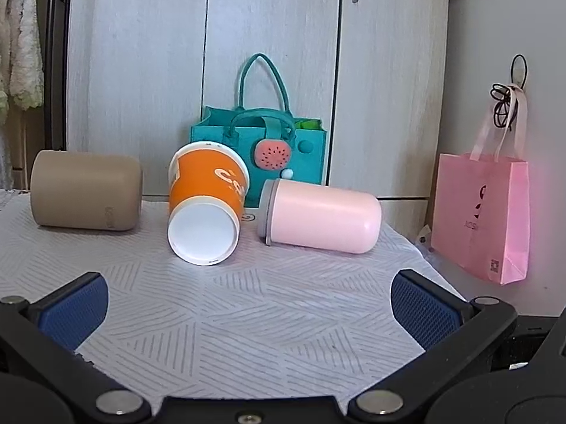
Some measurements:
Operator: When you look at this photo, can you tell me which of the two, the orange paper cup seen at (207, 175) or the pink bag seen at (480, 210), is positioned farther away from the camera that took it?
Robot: pink bag
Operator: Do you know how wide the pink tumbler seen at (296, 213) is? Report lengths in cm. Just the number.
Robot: 6.0
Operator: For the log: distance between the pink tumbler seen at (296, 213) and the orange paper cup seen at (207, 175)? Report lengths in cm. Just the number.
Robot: 8.9
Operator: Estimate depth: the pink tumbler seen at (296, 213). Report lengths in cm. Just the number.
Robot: 40.8
